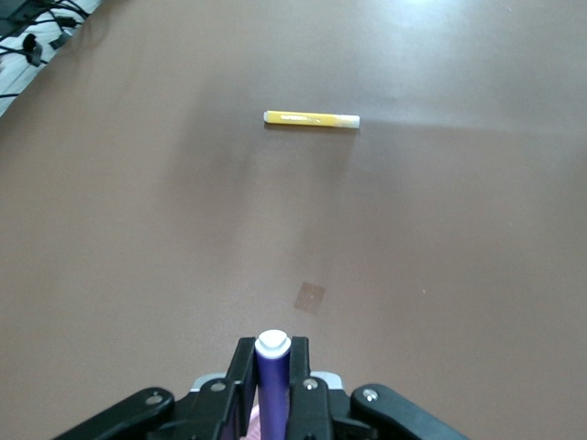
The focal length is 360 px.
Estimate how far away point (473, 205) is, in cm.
42.3
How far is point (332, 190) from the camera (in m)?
0.436
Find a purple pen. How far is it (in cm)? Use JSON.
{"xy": [271, 346], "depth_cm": 14.3}
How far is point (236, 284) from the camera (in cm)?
36.4
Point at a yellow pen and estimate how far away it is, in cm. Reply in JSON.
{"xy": [294, 118], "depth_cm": 50.5}
